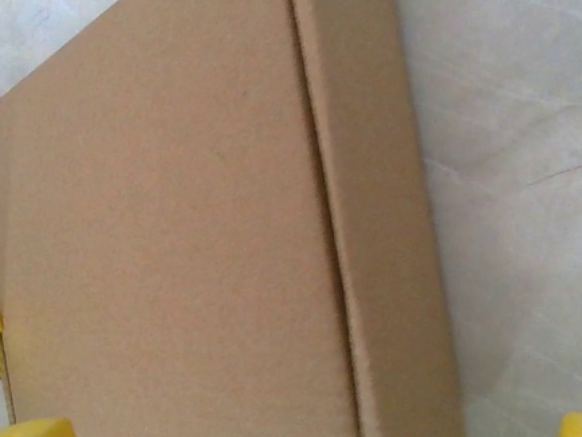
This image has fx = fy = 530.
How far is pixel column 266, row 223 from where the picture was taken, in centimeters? 12.1cm from the camera.
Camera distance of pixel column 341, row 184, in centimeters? 10.9cm, roughly.
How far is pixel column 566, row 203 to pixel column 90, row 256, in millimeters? ~144mm
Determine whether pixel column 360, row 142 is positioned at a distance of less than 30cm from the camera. Yes
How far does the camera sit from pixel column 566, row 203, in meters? Approximately 0.120m.
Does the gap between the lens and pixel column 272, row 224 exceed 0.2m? No
